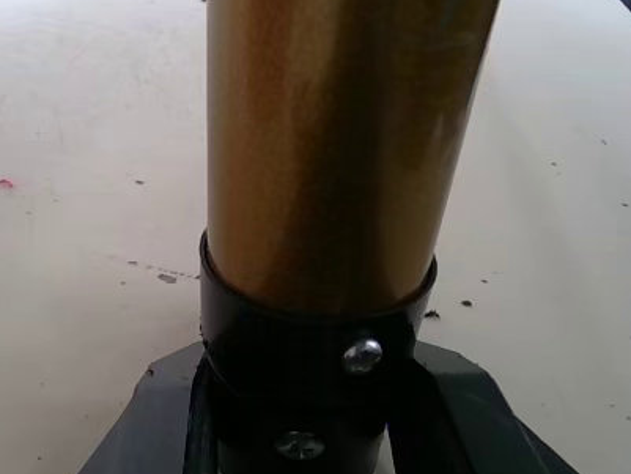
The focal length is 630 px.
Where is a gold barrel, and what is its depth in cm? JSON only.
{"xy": [345, 99], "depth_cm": 5.7}
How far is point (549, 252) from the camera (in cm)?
14.7
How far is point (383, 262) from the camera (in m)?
0.067
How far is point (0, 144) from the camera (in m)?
0.176
